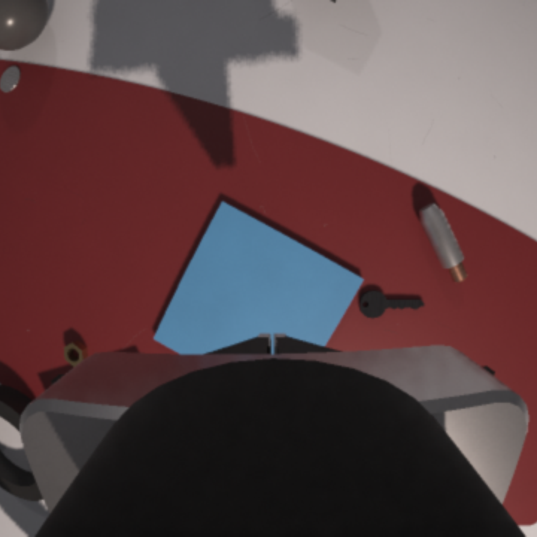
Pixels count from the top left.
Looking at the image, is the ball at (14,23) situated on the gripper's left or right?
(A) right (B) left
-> B
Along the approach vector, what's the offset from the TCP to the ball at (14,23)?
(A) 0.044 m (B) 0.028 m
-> A
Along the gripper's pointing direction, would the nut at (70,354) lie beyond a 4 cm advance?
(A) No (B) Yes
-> B
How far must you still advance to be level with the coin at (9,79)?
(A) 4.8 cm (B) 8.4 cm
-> B
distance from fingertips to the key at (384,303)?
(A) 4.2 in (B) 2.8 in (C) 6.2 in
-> A
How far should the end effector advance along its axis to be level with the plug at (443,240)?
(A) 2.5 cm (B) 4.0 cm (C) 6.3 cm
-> C
